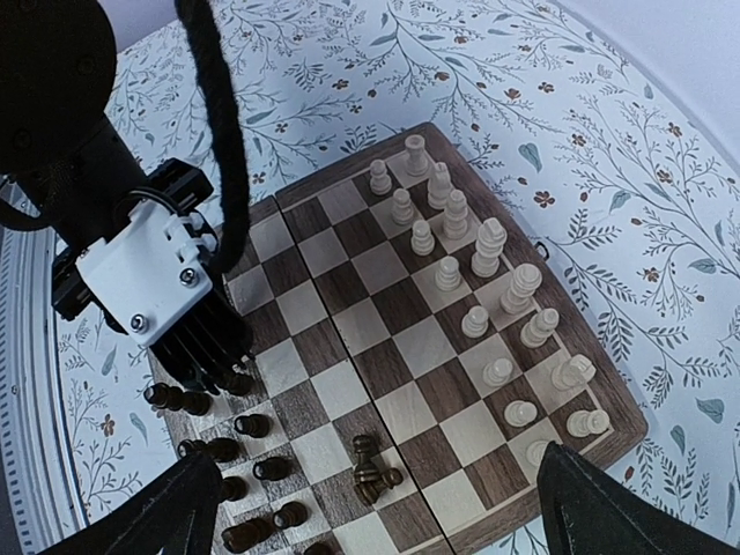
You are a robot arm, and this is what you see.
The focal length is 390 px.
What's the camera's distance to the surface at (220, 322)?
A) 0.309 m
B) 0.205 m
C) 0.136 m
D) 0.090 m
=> C
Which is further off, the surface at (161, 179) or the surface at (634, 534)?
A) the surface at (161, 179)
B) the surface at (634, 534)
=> A
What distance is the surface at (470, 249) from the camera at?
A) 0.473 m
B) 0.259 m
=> B
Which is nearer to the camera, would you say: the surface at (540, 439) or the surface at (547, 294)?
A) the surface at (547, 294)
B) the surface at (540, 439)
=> B
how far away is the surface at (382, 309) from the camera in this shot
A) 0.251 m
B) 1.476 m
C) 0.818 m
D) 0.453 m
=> A
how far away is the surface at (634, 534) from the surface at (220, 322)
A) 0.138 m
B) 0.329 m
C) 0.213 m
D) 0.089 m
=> A
